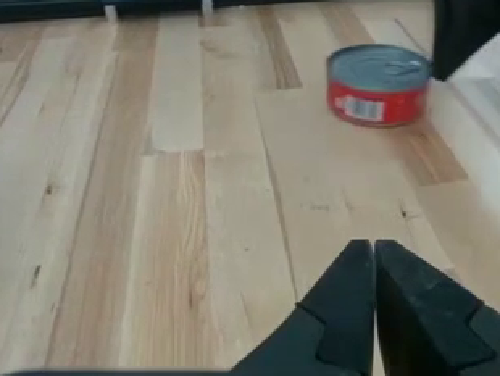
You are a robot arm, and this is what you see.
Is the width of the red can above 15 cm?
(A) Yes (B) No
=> B
